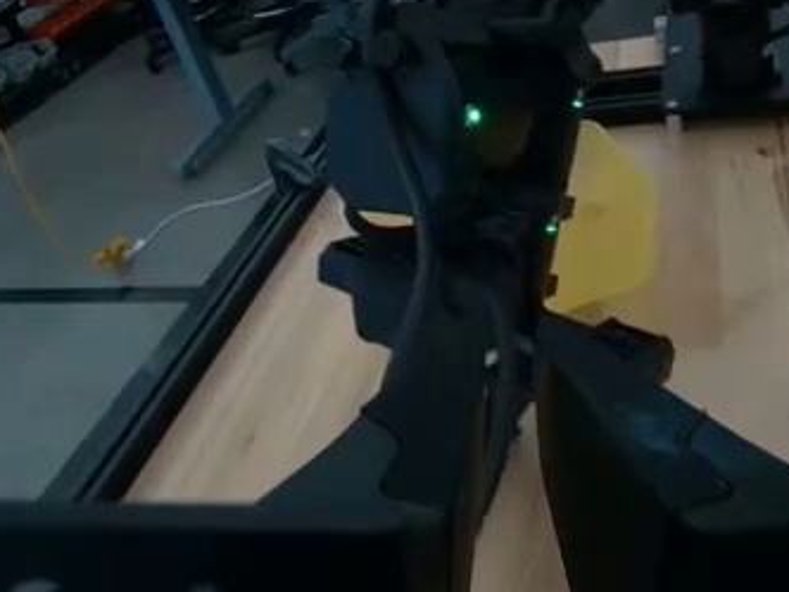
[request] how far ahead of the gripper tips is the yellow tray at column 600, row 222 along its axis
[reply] Around 36.3 cm
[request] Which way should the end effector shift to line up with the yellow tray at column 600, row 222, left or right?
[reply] Right
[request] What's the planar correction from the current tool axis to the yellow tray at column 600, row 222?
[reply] 8.3 cm to the right; 10.7 cm down
